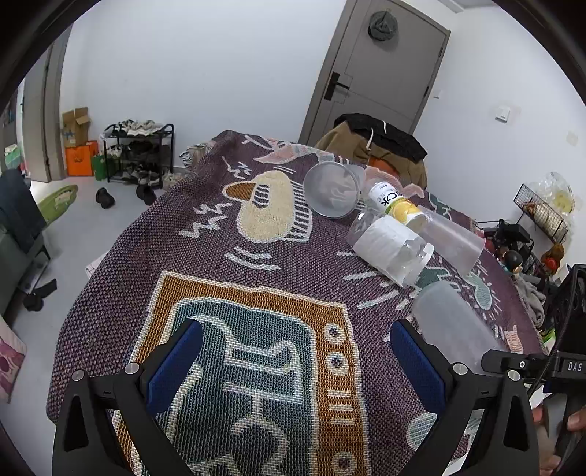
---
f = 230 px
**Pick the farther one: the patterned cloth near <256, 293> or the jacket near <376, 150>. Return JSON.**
{"result": "jacket"}

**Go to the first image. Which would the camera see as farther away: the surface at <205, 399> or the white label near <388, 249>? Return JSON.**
{"result": "white label near <388, 249>"}

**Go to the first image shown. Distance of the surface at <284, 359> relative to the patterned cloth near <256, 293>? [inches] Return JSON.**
{"result_in": 2.6}

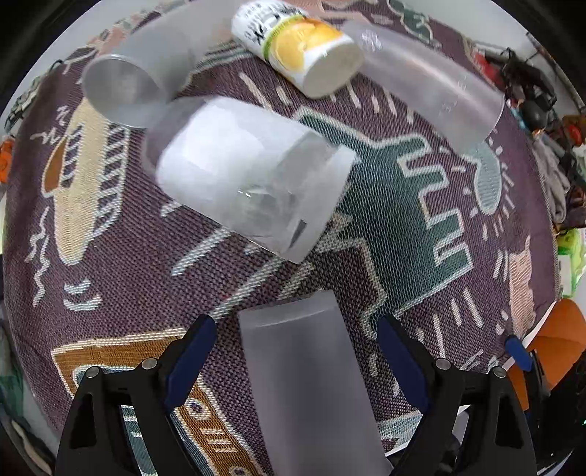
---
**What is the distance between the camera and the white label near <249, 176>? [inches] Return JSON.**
{"result_in": 3.2}

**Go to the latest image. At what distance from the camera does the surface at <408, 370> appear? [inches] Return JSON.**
{"result_in": 3.0}

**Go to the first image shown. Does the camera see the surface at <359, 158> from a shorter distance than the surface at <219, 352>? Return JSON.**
{"result": false}

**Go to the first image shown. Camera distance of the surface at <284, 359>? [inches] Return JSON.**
{"result_in": 6.5}

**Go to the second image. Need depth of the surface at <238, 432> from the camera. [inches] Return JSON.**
{"result_in": 5.2}

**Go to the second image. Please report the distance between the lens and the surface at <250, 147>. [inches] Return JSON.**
{"result_in": 3.2}

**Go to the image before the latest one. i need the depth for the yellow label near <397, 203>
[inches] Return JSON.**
{"result_in": 13.6}

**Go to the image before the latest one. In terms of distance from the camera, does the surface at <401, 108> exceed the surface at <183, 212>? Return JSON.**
{"result": true}

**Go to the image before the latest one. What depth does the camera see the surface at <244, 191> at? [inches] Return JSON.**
{"result_in": 13.1}

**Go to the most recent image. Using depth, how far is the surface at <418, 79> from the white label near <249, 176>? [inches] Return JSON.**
{"result_in": 6.7}

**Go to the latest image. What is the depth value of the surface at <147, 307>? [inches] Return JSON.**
{"result_in": 5.2}

